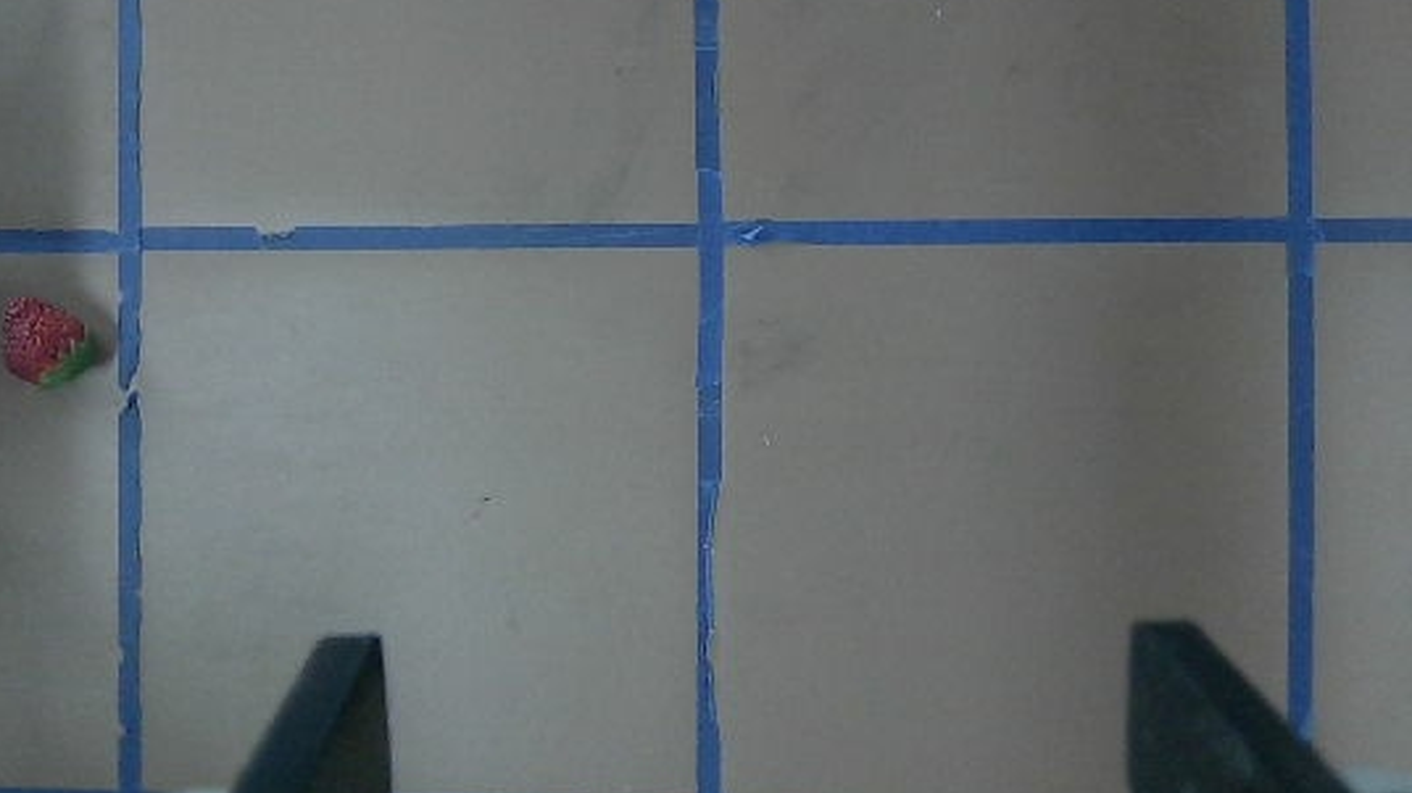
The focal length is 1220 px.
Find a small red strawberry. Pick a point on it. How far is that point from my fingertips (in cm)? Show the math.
Where the fingertips would meet: at (750, 658), depth ≈ 16.0 cm
Small red strawberry: at (48, 343), depth ≈ 48.9 cm
Ahead = object depth - fingertip depth = 48.9 - 16.0 = 32.9 cm
Right of the fingertips ≈ -25.6 cm
Down from the fingertips ≈ -0.7 cm
Total distance = sqrt(ahead^2 + right^2 + down^2) = sqrt(32.9^2 + (-25.6)^2 + (-0.7)^2) = 41.7 cm
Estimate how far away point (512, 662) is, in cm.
50.7
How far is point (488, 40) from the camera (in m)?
0.508
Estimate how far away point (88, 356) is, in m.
0.508
